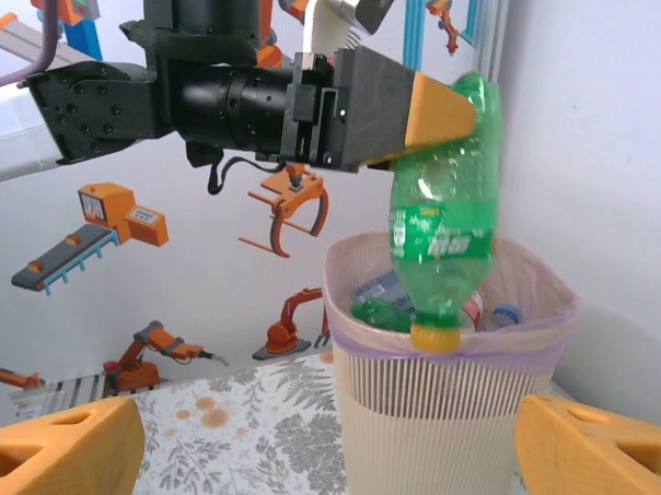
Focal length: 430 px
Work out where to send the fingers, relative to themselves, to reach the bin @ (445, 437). Right: 4.6 inches, down: 10.7 inches, forward: 9.2 inches.
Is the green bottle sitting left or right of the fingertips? Right.
